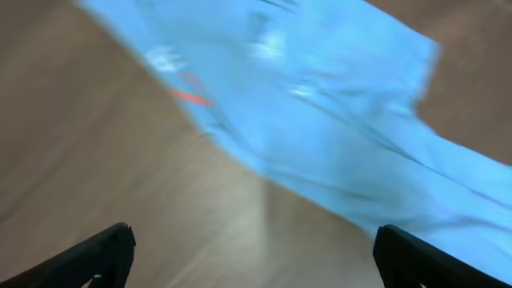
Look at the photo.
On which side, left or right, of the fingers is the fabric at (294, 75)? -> right
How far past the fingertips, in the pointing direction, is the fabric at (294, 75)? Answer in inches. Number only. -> 8.8
